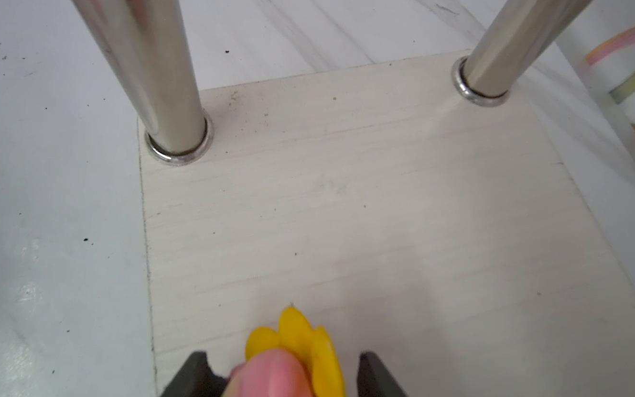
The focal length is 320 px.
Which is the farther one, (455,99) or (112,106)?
(112,106)

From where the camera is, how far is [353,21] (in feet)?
0.893

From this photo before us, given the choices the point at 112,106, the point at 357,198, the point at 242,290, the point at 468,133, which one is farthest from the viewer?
the point at 112,106

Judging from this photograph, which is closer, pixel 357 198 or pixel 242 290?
pixel 242 290

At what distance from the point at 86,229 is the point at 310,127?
5.84 inches

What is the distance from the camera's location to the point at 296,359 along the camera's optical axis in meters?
0.077

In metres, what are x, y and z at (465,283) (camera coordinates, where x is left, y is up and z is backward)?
(-0.060, -0.033, -0.143)

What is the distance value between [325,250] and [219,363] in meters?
0.057

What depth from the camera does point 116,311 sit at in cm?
17.1

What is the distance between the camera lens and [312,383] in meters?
0.075

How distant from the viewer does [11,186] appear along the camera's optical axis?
0.181 m

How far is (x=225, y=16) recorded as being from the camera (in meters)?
0.252

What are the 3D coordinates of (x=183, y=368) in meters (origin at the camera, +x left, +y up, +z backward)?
(0.036, -0.042, -0.083)

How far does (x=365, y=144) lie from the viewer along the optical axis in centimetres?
15.7

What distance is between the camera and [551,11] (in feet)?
0.446

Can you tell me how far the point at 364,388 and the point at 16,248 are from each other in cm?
20.7

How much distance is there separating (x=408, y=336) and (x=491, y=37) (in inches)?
5.14

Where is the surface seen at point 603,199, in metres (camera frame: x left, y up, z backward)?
(-0.199, 0.000, -0.253)

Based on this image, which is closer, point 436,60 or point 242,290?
point 242,290

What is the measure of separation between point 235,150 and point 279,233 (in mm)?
41

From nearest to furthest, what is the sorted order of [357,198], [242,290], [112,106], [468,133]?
[242,290], [357,198], [468,133], [112,106]

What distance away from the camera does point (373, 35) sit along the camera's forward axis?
27.1 cm

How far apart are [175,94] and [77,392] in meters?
0.157
